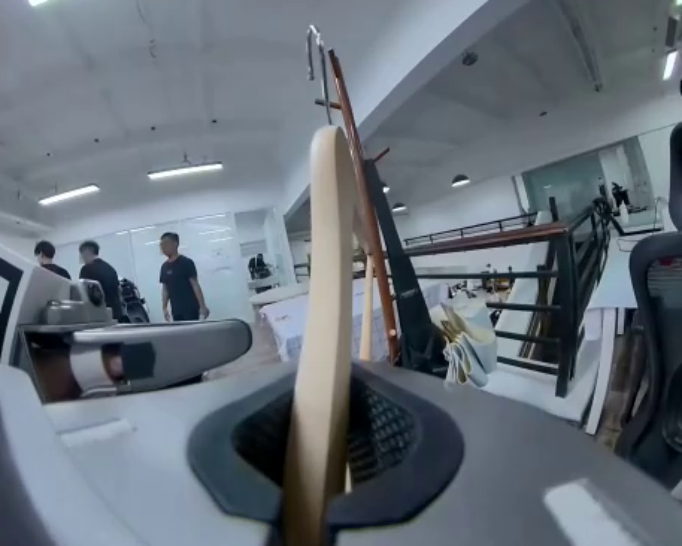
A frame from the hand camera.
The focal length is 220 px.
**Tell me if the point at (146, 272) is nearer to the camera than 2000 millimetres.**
No

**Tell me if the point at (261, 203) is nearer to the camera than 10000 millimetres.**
Yes

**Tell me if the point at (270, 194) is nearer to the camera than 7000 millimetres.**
Yes

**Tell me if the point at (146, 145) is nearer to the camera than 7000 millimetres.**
Yes

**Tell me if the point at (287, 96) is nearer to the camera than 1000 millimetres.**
No

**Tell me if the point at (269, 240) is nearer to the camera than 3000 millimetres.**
No

